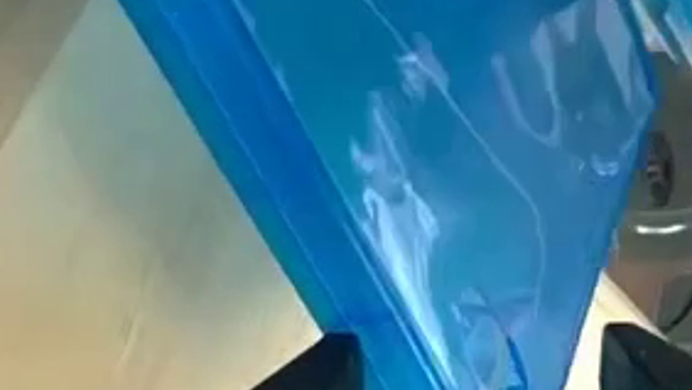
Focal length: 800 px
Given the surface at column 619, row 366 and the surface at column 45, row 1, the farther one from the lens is the surface at column 45, row 1.
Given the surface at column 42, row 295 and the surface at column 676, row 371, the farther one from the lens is the surface at column 42, row 295.
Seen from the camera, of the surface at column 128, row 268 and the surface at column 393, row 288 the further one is the surface at column 128, row 268.
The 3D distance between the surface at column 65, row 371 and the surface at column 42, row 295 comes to 1.3 cm.
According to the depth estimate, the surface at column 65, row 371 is 13.3 cm from the camera.
